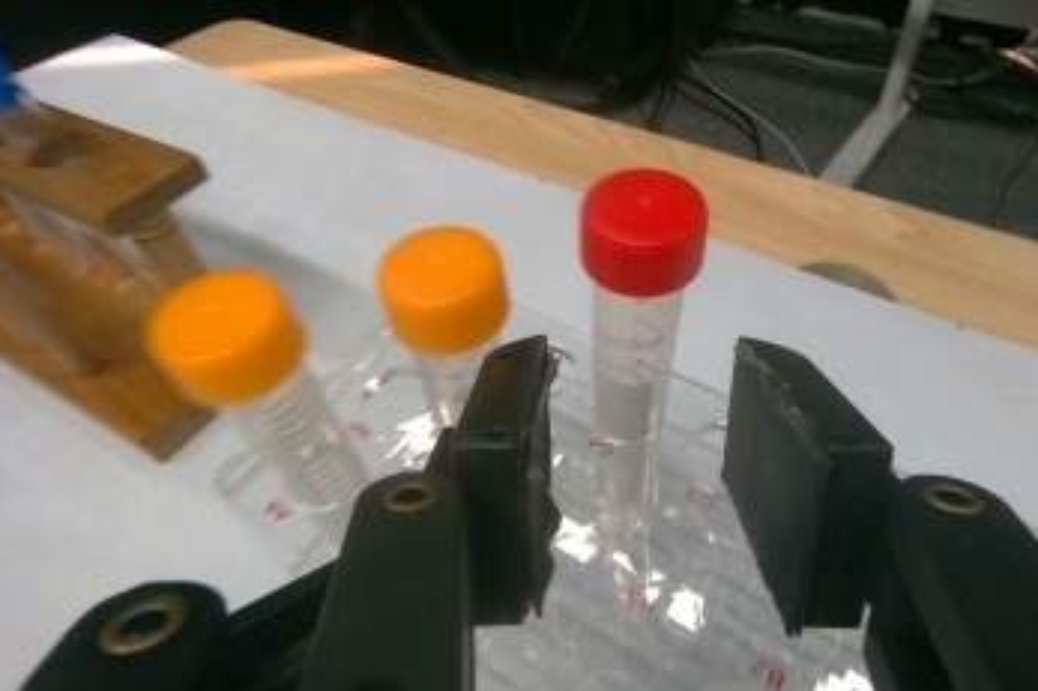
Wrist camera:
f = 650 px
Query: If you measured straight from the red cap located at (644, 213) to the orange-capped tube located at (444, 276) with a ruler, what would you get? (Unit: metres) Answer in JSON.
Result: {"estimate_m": 0.033}
